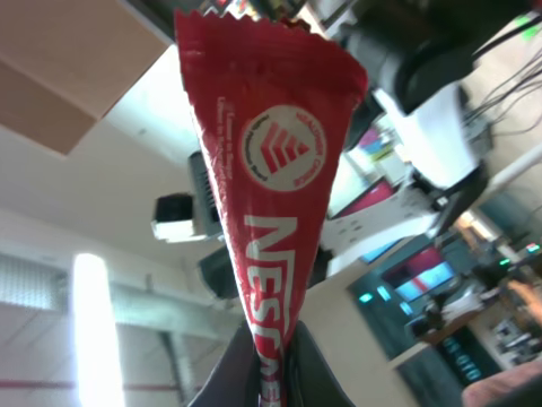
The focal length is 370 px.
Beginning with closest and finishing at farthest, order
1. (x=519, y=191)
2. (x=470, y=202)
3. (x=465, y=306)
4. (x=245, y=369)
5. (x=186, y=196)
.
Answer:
(x=245, y=369) < (x=186, y=196) < (x=470, y=202) < (x=465, y=306) < (x=519, y=191)

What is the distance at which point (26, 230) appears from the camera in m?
2.177

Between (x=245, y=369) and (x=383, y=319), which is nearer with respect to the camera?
(x=245, y=369)

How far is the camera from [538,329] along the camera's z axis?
59.10 inches

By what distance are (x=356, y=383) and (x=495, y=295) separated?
2.049 metres

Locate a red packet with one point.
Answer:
(276, 170)

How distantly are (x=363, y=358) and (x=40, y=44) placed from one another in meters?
2.908

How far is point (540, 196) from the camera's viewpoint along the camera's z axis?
6.858 ft

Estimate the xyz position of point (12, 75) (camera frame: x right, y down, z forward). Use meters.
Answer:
(-0.530, -0.263, 0.749)

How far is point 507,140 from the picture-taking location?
2.048 metres

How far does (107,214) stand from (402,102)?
2546 mm

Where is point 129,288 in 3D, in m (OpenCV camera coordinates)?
(-0.946, 0.570, 2.449)

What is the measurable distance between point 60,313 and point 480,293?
1.987m

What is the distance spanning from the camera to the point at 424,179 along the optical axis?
515 millimetres

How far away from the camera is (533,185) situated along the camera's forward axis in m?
2.107

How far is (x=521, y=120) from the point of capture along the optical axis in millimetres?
1881

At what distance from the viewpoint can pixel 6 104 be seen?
0.781 m

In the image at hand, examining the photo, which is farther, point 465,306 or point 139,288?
point 139,288
